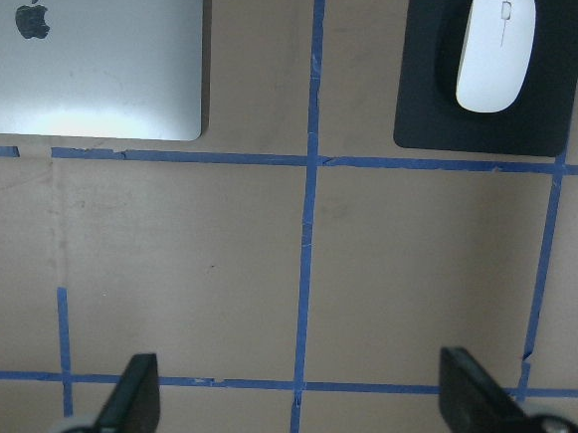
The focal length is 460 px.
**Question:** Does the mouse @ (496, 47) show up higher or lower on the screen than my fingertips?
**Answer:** higher

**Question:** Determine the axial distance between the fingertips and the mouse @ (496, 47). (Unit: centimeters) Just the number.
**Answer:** 25.3

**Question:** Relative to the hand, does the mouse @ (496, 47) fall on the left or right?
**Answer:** right

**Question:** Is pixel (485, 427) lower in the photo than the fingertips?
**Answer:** yes

